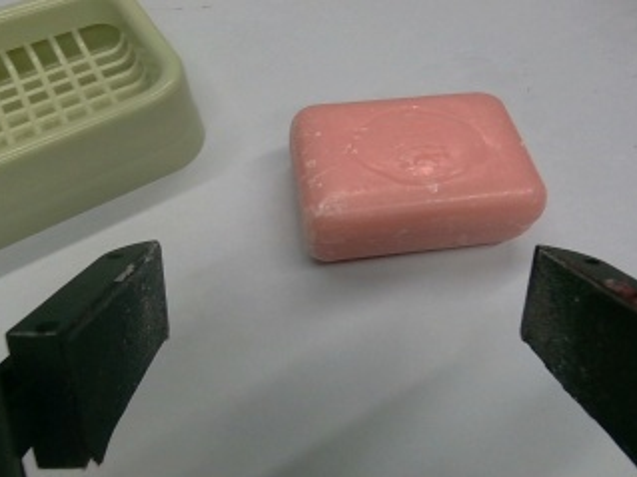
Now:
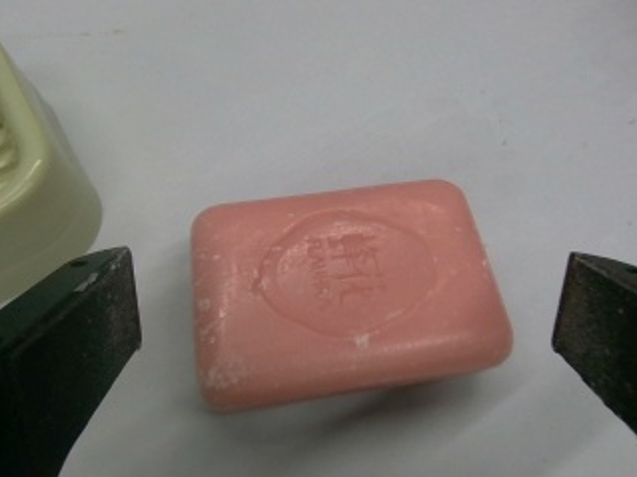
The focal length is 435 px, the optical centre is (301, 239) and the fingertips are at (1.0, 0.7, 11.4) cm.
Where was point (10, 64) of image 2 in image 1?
[144, 12]
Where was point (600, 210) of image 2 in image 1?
[610, 136]
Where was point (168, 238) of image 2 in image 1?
[259, 150]
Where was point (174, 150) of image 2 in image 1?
[260, 89]
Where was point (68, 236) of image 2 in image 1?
[184, 142]
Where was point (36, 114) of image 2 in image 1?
[168, 44]
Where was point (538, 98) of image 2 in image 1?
[555, 58]
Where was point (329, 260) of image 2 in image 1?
[404, 138]
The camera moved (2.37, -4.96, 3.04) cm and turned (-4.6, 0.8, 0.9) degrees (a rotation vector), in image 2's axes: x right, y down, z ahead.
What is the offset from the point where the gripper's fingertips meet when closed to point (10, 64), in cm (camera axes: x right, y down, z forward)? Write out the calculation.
Match in image 1: (144, 12)
Lens distortion: small
Corrected for the turn = (144, 12) rotated by (4.6, -0.8, -0.9) degrees = (125, -33)
Disparity in x = 125 - 10 = 115 px
Pixels from centre = 125 - 301 = -176 px
Depth = (focal length * move right - pixels from centre * move ahead) / disparity = (435 * 2.37 - (-176) * 3.04) / 115 = (1030.95 - (-535.04)) / 115 = 1565.99 / 115 = 13.6 cm
Right of the camera = (x - centre x) * depth / focal length = (10 - 301) * 13.6 / 435 = -9.1 cm
Down from the camera = (y - centre y) * depth / focal length = (64 - 239) * 13.6 / 435 = -5.5 cm
From the fingertips = (right, down, depth) - fingertips = (-9.1, -5.5, 13.6) - (1.0, 0.7, 11.4) = (-10.1, -6.2, 2.2) cm
Between the fingers? no
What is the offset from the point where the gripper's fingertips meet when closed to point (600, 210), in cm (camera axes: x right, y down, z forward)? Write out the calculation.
Match in image 1: (610, 136)
Lens distortion: small
Corrected for the turn = (610, 136) rotated by (4.6, -0.8, -0.9) degrees = (606, 95)
Disparity in y = 95 - 210 = -115 px
Pixels from centre = 95 - 239 = -144 px
Depth = (focal length * move down - pixels from centre * move ahead) / disparity = (435 * (-4.96) - (-144) * 3.04) / (-115) = (-2157.6 - (-437.76)) / (-115) = -1719.84 / (-115) = 15.0 cm
Right of the camera = (x - centre x) * depth / focal length = (600 - 301) * 15.0 / 435 = 10.3 cm
Down from the camera = (y - centre y) * depth / focal length = (210 - 239) * 15.0 / 435 = -1.0 cm
From the fingertips = (right, down, depth) - fingertips = (10.3, -1.0, 15.0) - (1.0, 0.7, 11.4) = (9.3, -1.7, 3.6) cm
Between the fingers? no
